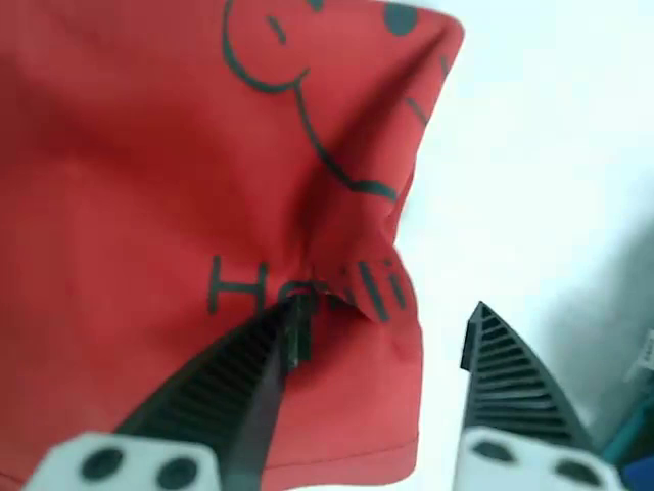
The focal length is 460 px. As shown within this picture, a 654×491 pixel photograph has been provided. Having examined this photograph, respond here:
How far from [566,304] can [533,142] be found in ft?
0.18

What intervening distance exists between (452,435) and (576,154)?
105mm

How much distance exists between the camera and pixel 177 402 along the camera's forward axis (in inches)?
3.46

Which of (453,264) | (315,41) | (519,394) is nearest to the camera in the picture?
(519,394)

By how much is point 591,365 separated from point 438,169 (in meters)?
0.09

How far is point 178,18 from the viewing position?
0.12 metres

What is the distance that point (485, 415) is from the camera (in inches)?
3.35

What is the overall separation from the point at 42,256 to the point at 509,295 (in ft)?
0.47

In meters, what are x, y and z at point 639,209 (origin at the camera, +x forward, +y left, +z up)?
(0.151, -0.099, 0.012)

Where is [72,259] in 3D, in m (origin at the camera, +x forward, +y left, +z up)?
(0.134, 0.077, -0.004)

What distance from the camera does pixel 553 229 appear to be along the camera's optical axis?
151 mm

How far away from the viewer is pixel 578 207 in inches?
5.89

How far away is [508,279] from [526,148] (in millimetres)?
43

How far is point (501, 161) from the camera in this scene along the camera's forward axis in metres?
0.14

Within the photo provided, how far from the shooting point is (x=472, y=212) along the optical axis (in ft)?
0.49

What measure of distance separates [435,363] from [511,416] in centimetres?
7.7

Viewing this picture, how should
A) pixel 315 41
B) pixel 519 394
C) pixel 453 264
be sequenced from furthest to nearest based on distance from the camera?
pixel 453 264 → pixel 315 41 → pixel 519 394

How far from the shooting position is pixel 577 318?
0.16 m

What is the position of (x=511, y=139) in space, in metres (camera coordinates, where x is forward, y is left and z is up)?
(0.144, -0.054, 0.033)

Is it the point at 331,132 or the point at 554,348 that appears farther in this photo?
the point at 554,348

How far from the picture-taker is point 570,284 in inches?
6.13

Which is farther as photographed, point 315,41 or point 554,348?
point 554,348
